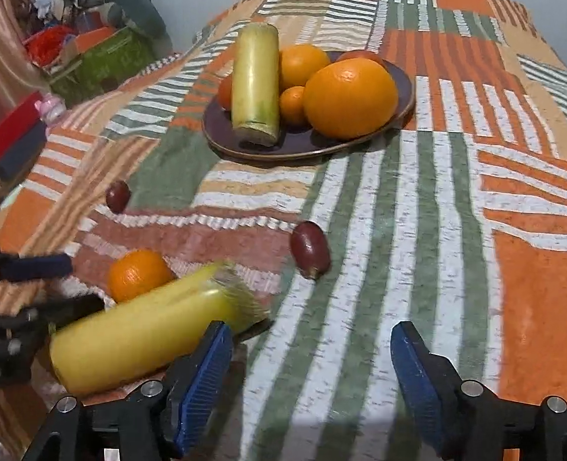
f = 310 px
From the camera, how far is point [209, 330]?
10.3 cm
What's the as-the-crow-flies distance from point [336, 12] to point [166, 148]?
36.7 cm
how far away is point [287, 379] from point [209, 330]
3.7 cm
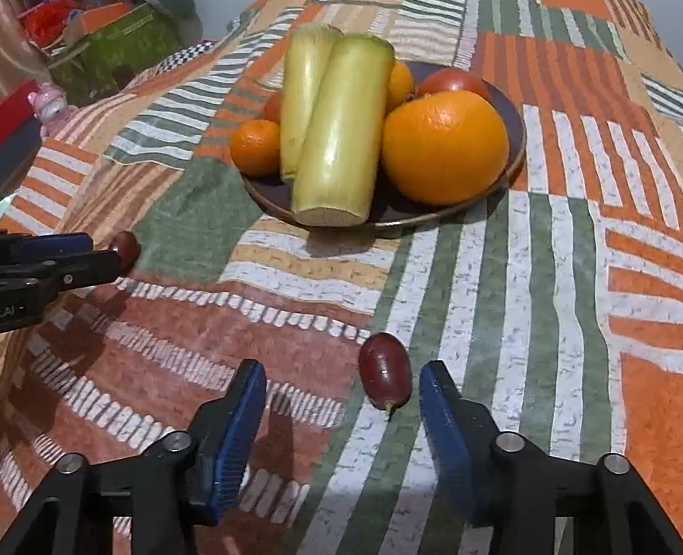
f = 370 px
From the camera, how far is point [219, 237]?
21.1 cm
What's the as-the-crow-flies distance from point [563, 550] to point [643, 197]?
20.0 cm
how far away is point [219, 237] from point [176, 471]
16.2 cm
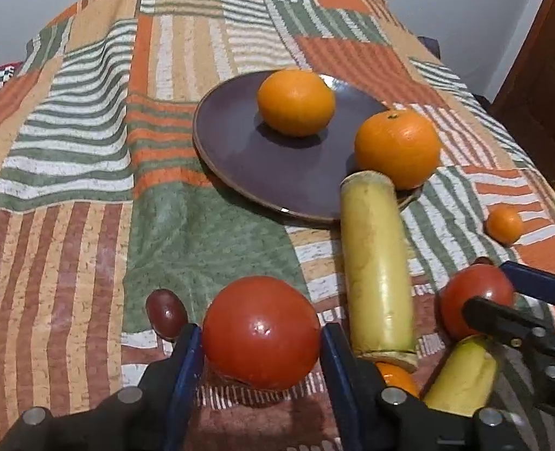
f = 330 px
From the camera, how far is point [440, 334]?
17.6 cm
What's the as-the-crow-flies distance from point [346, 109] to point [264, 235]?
17.1 cm
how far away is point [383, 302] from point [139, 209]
16.2 cm
